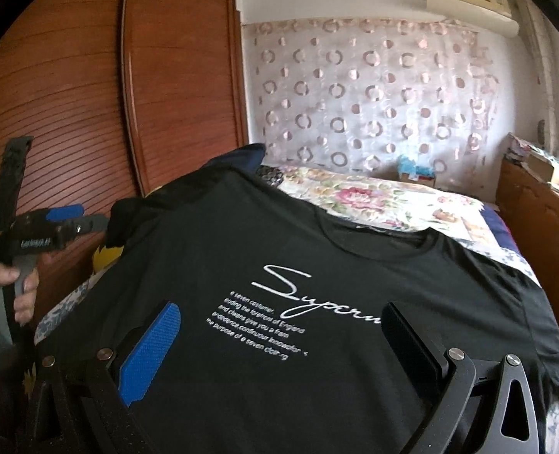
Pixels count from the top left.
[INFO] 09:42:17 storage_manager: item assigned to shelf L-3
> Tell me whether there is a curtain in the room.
Yes, there is.
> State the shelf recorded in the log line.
Shelf L-3
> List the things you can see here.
A black shirt with white writing, a bed with a patterned sheet, a patterned curtain, a window, wooden furniture, and gripper parts at the edges.
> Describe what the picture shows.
A black shirt with white lettering is spread out on a bed in a room with wooden furniture and a curtained window, with black and blue gripper parts in the foreground.
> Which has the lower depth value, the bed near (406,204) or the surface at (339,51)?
The bed near (406,204)
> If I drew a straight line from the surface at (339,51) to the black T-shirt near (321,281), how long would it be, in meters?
2.010 meters
